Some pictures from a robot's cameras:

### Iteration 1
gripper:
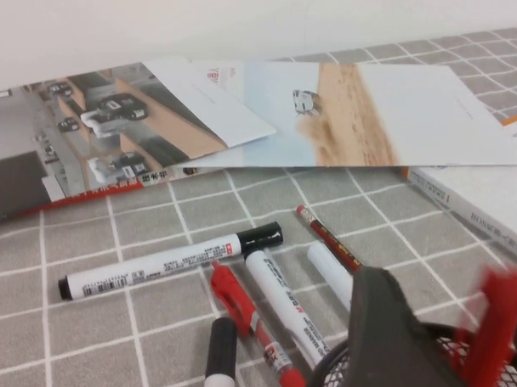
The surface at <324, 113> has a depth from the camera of 48.0 cm.

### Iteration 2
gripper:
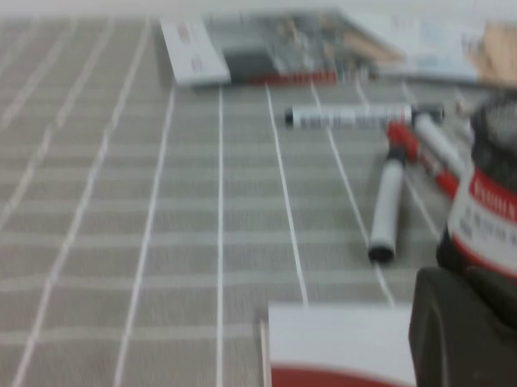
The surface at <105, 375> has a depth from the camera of 25.3 cm.
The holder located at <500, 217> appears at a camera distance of 26.6 cm.
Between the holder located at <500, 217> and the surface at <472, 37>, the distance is 43.8 cm.
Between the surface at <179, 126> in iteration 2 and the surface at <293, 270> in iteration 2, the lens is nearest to the surface at <293, 270> in iteration 2.
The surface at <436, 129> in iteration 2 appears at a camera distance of 44.0 cm.
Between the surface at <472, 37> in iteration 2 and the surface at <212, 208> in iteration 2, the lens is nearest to the surface at <212, 208> in iteration 2.
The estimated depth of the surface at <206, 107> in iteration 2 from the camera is 49.7 cm.
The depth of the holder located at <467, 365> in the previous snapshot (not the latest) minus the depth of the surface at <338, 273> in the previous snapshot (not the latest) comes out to -15.8 cm.
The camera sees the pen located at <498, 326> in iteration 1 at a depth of 16.0 cm.
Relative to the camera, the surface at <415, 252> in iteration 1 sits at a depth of 35.7 cm.
